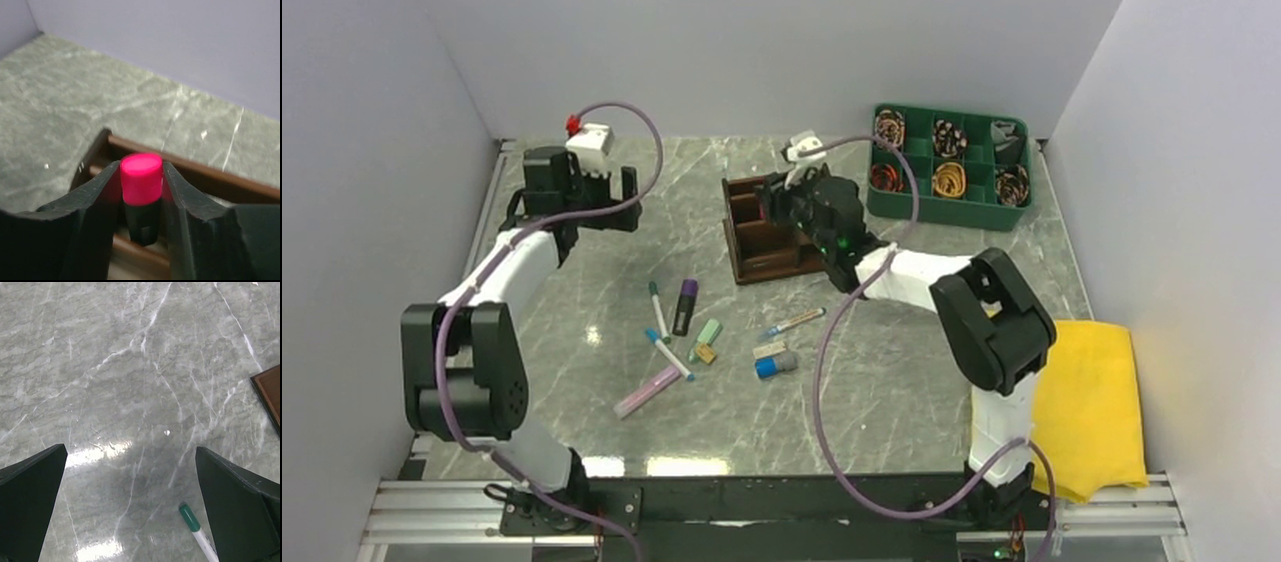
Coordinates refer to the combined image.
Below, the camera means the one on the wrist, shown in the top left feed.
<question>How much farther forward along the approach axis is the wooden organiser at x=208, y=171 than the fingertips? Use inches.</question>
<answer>0.7 inches</answer>
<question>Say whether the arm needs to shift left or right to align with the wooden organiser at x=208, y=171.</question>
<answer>right</answer>
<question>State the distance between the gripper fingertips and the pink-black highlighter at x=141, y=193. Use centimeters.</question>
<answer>2.1 centimeters</answer>
